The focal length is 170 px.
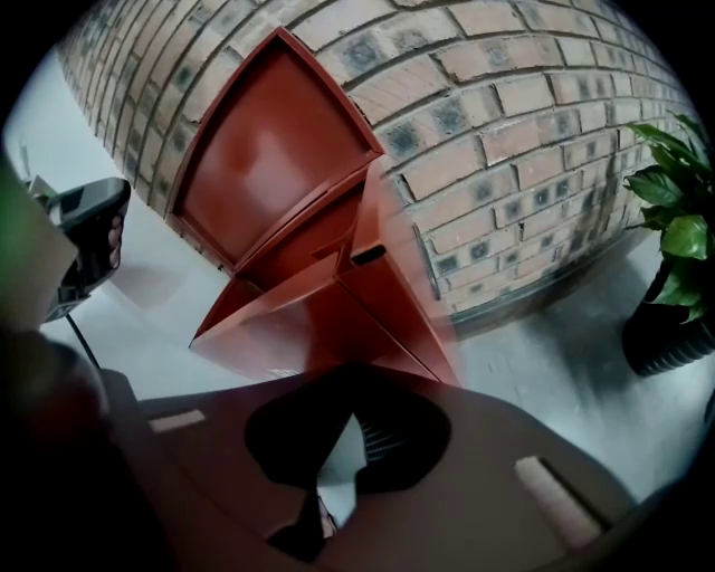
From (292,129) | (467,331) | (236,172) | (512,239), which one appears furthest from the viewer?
(467,331)

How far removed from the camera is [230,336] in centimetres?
11.3

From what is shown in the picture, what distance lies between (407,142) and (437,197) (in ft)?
0.313

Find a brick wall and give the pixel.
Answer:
[525, 122]

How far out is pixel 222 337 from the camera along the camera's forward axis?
119mm

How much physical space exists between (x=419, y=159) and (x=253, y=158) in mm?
233

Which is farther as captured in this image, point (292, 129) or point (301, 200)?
point (301, 200)

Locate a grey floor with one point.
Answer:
(580, 368)

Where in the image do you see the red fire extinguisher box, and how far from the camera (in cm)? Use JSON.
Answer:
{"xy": [334, 301], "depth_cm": 5.9}

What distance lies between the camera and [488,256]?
1.012 ft

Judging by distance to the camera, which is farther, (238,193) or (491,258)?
(491,258)

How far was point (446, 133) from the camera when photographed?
0.547 feet

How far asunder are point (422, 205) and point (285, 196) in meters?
0.213

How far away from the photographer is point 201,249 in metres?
0.305

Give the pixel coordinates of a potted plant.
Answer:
(670, 235)

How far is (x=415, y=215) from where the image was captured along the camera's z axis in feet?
0.851

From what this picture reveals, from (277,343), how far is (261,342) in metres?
0.015

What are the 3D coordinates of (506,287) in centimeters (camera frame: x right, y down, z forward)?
(41.3, 1.8, 37.5)

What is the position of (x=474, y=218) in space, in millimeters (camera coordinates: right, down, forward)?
(207, -111, 253)

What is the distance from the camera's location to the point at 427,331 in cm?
8.5

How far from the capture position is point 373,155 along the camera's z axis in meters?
0.166
